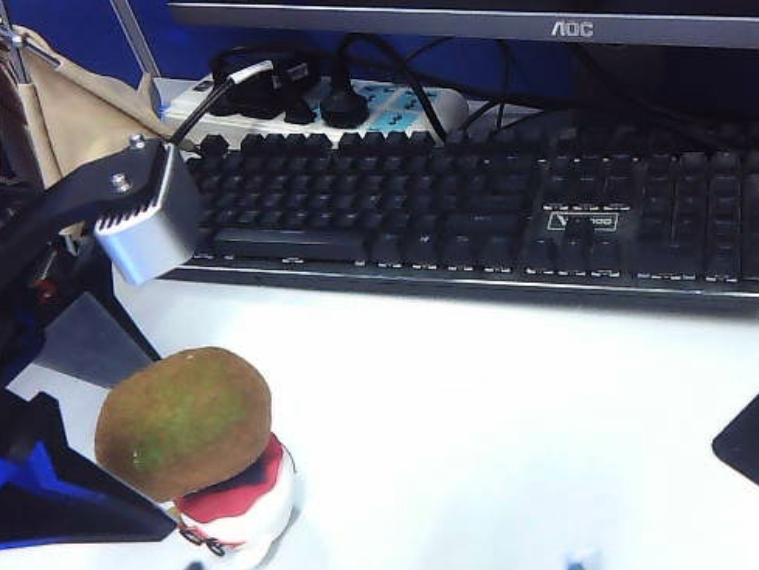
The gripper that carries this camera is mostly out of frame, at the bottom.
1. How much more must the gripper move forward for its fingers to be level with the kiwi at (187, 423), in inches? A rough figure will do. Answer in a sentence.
The approach-axis offset between the TCP and the kiwi at (187, 423) is 6in.
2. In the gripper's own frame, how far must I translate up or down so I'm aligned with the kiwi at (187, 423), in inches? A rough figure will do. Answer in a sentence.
The TCP, moving up or down in the tool frame to center on the kiwi at (187, 423), needs to go 4in down.
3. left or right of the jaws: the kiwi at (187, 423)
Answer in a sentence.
To reach the kiwi at (187, 423), the hand has to go left.
